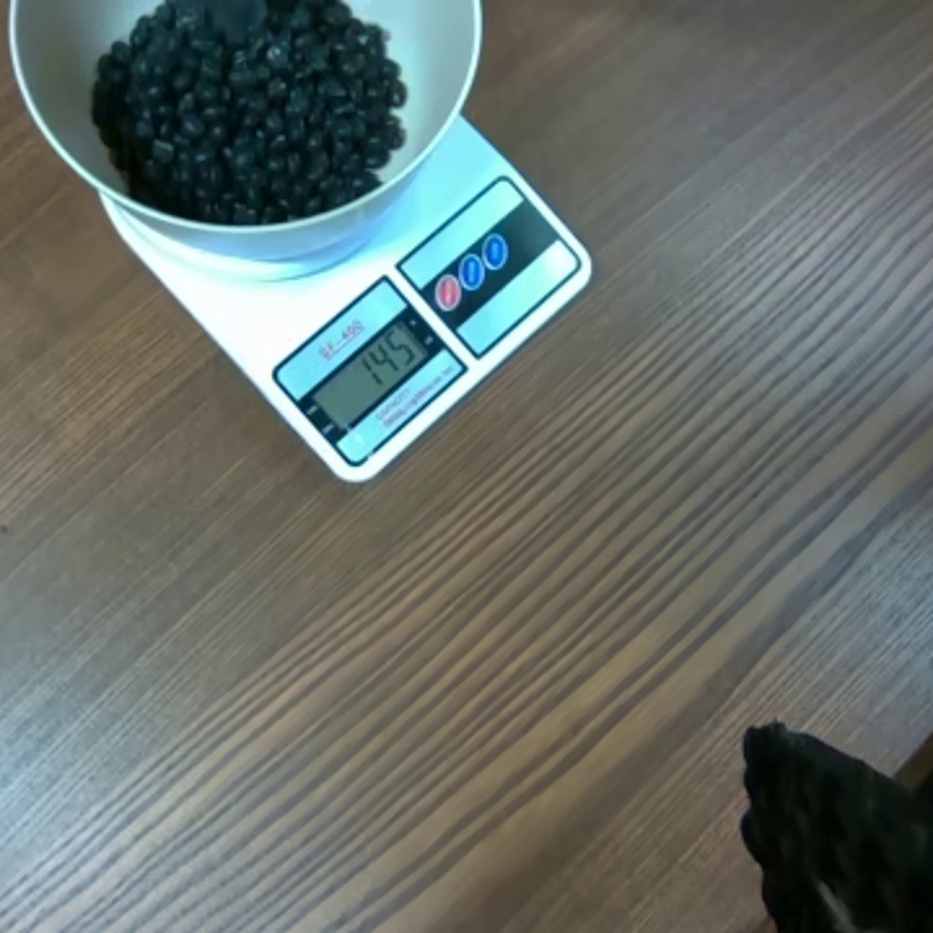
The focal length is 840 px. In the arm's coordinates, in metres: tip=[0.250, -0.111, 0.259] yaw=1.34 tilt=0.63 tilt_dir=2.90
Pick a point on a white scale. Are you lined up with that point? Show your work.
White scale: pixel (374, 338)
Spot straight below the gripper: (365, 653)
Offset right in the image ~ 0.002 m
Offset up in the image ~ 0.134 m
Image right, in the arm's axes = (cos(yaw), sin(yaw)) = (cos(1.34), sin(1.34)) = (0.229, 0.973)
Image up, in the arm's axes = (-sin(yaw), cos(yaw)) = (-0.973, 0.229)
Move = offset right * image right + offset up * image up = 0.002 * (0.229, 0.973) + 0.134 * (-0.973, 0.229) = (-0.130, 0.033) m
Target = tip + move = (0.250, -0.111) + (-0.130, 0.033) = (0.120, -0.078) m
Distance to move = sqrt((-0.130)**2 + 0.033**2) = 0.134 m
Lined up (within 0.02 m)? 0.134 >= 0.02, so no
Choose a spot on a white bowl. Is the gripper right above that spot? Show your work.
White bowl: pixel (436, 47)
Spot straight below the gripper: (365, 653)
Offset right in the image ~ 0.026 m
Offset up in the image ~ 0.240 m
Image right, in the arm's axes = (cos(yaw), sin(yaw)) = (cos(1.34), sin(1.34)) = (0.229, 0.973)
Image up, in the arm's axes = (-sin(yaw), cos(yaw)) = (-0.973, 0.229)
Move = offset right * image right + offset up * image up = 0.026 * (0.229, 0.973) + 0.240 * (-0.973, 0.229) = (-0.228, 0.080) m
Target = tip + move = (0.250, -0.111) + (-0.228, 0.080) = (0.022, -0.031) m
Distance to move = sqrt((-0.228)**2 + 0.080**2) = 0.242 m
Lined up (within 0.02 m)? 0.242 >= 0.02, so no
